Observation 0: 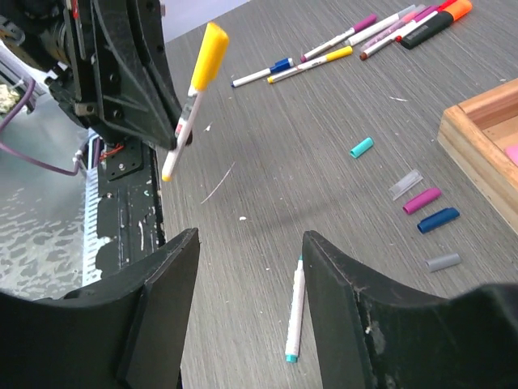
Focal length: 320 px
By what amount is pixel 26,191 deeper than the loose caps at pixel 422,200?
Approx. 25.3 centimetres.
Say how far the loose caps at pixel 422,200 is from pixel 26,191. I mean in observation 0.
Approx. 67.2 centimetres.
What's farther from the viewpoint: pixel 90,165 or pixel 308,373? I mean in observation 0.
Pixel 90,165.
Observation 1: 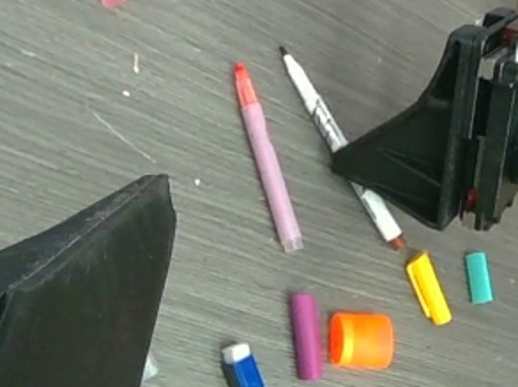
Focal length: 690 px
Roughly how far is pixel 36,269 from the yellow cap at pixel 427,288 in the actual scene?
Approx. 32.9 centimetres.
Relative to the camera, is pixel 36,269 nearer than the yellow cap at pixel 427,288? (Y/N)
Y.
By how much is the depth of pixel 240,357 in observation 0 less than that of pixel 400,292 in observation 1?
6.0 centimetres.
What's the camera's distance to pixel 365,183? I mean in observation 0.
Approx. 39.2 centimetres.
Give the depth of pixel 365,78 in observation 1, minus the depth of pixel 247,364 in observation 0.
9.2 centimetres.
